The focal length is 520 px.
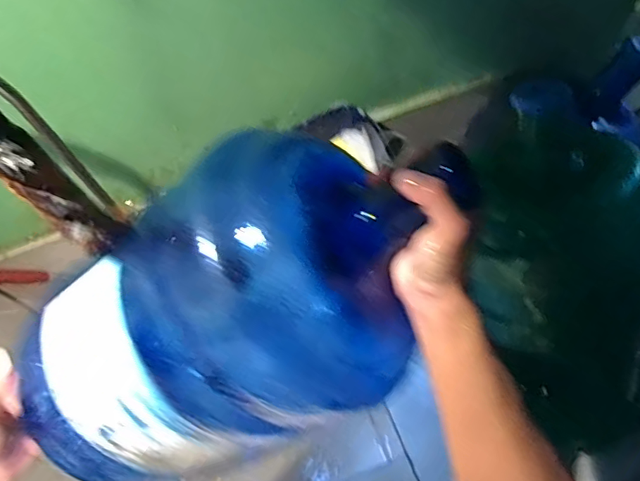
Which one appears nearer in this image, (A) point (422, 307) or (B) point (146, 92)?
(A) point (422, 307)

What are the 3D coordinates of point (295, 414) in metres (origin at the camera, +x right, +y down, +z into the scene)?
(-0.020, 0.140, 0.424)

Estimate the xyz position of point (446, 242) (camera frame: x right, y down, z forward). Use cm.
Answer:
(8.8, 0.2, 35.8)

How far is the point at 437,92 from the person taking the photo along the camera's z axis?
33.48 inches

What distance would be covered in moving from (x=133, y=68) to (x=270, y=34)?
186 millimetres

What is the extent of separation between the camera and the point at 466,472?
0.37 m

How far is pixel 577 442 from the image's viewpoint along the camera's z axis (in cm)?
70.4

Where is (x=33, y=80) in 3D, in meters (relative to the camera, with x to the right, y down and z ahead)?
(-0.348, -0.195, 0.635)

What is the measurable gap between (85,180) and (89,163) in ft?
0.47

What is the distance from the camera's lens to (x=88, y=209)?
1.330 ft

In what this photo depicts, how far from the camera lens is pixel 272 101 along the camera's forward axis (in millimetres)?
775

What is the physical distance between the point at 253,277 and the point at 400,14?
526 mm

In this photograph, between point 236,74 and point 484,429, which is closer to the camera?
point 484,429

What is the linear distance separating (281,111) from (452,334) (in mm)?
518

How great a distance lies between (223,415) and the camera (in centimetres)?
42.5

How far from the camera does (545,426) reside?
69.8 centimetres

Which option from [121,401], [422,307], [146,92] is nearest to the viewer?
[422,307]

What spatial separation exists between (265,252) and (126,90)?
421mm

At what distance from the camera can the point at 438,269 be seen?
36.7 centimetres

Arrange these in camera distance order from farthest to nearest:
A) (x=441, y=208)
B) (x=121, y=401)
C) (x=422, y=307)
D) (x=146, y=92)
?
1. (x=146, y=92)
2. (x=121, y=401)
3. (x=422, y=307)
4. (x=441, y=208)

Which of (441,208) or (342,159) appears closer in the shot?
(441,208)

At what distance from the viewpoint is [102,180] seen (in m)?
0.75

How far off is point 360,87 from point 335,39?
0.09 metres
